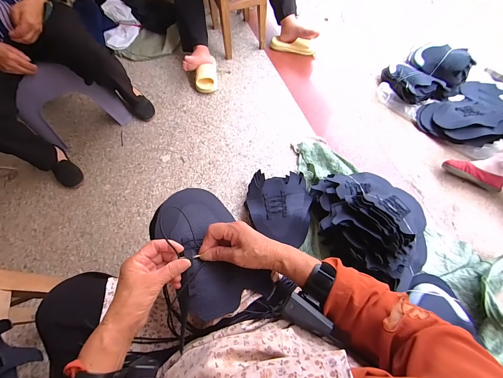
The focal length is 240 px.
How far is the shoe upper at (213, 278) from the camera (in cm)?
40.7
